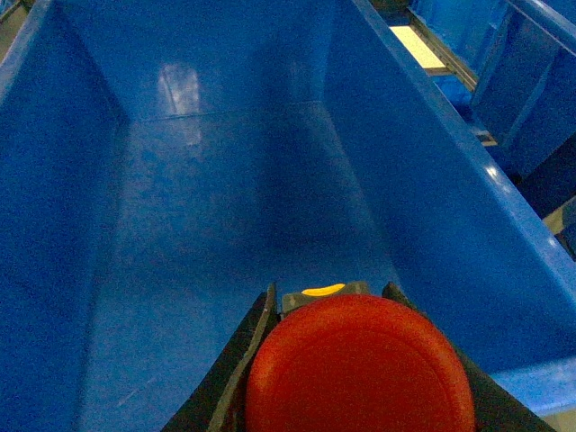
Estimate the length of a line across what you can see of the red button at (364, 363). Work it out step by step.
Actual size ~ 3.8 cm
Endpoints: (253, 363), (461, 363)
Size in pixels = 461 - 253 = 208 px
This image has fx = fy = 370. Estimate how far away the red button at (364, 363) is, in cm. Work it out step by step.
Depth = focal length * actual size / size in pixels = 370 * 3.8 / 208 = 6.8 cm
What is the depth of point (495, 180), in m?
0.23
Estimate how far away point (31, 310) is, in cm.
26.9
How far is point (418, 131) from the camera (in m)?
0.30
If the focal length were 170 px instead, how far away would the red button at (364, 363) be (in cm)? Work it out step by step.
Depth = focal length * actual size / size in pixels = 170 * 3.8 / 208 = 3.1 cm
